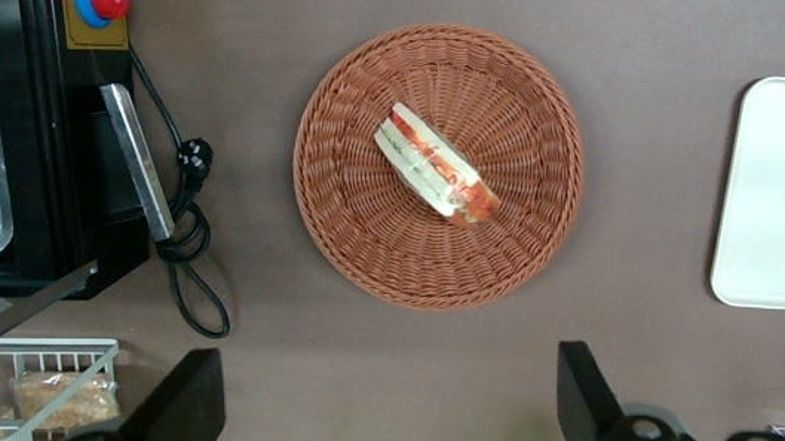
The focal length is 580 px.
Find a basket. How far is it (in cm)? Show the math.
Pixel: (345, 229)
Edges: (293, 167), (583, 167)
Apparent size = 583 − 293 = 290 px
True size ≈ 29.3 cm
Distance = focal length × true size ÷ apparent size = 580 × 29.3 ÷ 290 = 58.6 cm
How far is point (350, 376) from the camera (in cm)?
68.3
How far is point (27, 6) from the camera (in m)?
0.455
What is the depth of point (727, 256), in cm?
66.3
